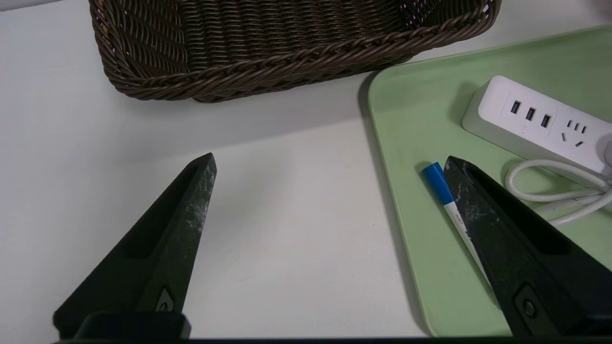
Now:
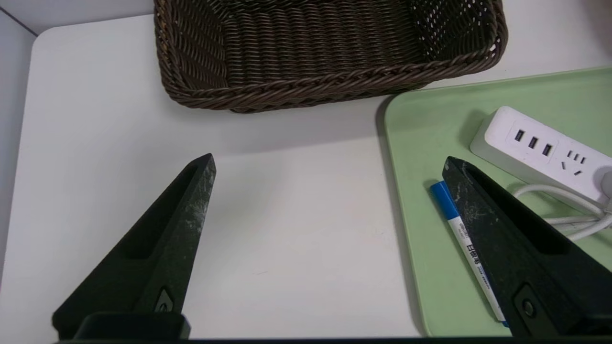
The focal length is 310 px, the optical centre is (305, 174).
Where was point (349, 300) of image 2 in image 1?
[342, 301]
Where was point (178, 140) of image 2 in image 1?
[139, 138]
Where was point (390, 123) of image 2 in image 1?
[375, 102]
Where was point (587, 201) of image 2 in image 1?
[590, 174]
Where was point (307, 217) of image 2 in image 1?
[290, 213]
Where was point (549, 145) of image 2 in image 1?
[547, 116]
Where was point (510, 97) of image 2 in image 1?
[502, 65]
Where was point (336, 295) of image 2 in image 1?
[328, 297]
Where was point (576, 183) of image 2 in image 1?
[578, 155]
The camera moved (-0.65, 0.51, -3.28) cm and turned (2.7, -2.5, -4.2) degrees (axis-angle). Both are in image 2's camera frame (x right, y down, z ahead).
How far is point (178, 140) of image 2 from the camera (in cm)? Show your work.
In image 1: (139, 138)
Lens distortion: small
Without the rotation = (139, 138) rotated by (-2.7, 2.5, 4.2) degrees = (159, 142)
Parallax in x = 159 - 178 = -19 px
Pixels from centre = 159 - 305 = -146 px
Depth = (focal length × move right - pixels from centre × move ahead) / parallax = (310 × (-0.65) - (-146) × (-3.28)) / (-19) = (-201.5 - 478.88) / (-19) = -680.38 / (-19) = 35.8 cm
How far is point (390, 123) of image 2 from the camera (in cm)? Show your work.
In image 1: (375, 102)
Lens distortion: small
Without the rotation = (375, 102) rotated by (-2.7, 2.5, 4.2) degrees = (393, 122)
Parallax in x = 393 - 390 = 3 px, too small to triangulate
Estimated depth ≈ 34.4 cm
